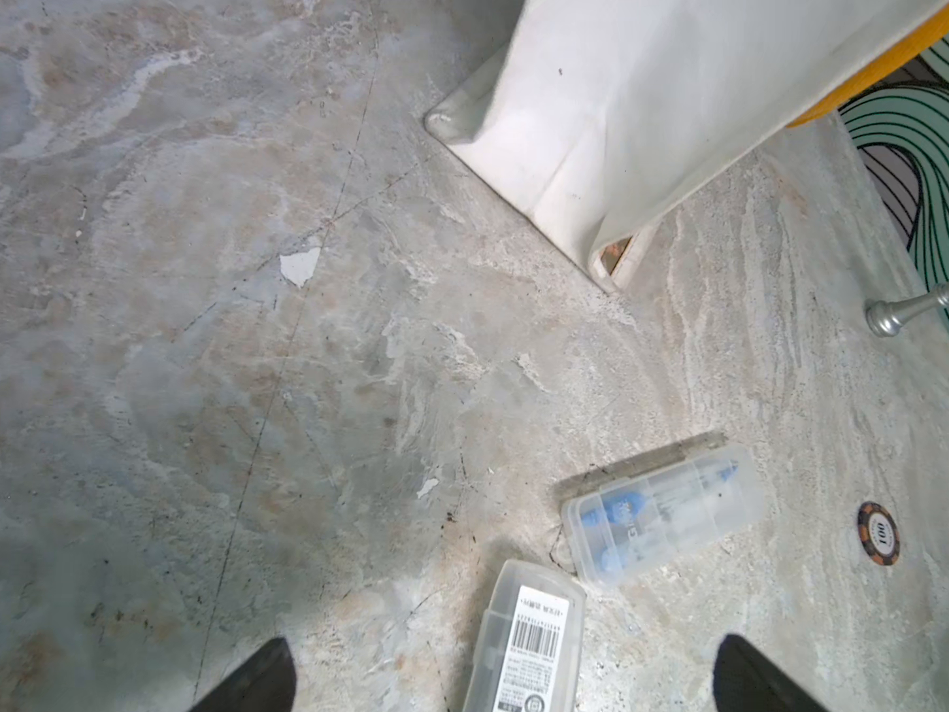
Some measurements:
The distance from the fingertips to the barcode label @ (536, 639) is 0.10 m.
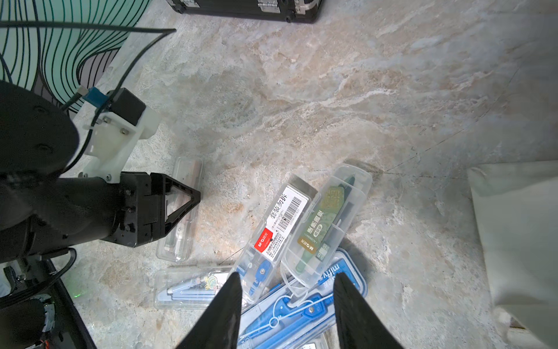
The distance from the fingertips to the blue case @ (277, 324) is 0.15 m.
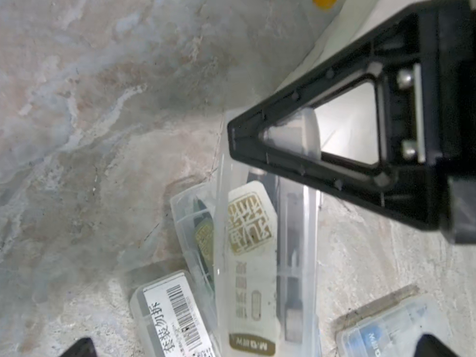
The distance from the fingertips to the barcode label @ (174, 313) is 0.14 m.
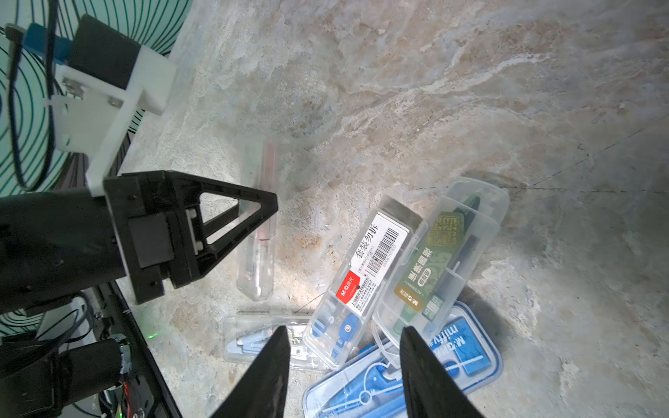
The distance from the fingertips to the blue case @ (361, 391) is 0.12 m.
